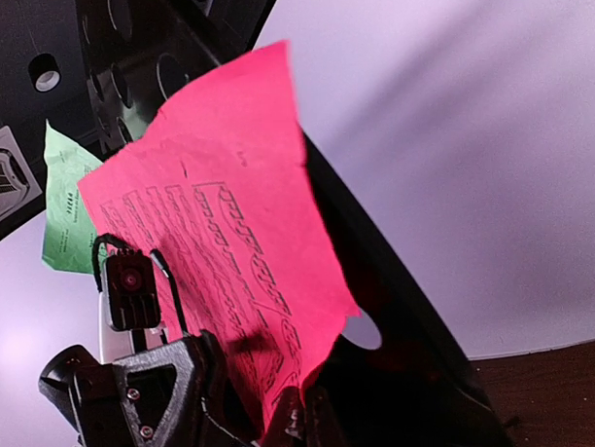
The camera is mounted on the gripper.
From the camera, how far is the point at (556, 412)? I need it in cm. About 38.2 cm.
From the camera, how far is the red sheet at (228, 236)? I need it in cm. About 10.5 cm.
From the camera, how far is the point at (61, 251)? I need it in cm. About 31.3 cm.
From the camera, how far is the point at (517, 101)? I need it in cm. About 39.2 cm.
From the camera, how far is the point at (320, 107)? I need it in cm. About 68.7 cm.
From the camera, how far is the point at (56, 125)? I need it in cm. About 230.0 cm.
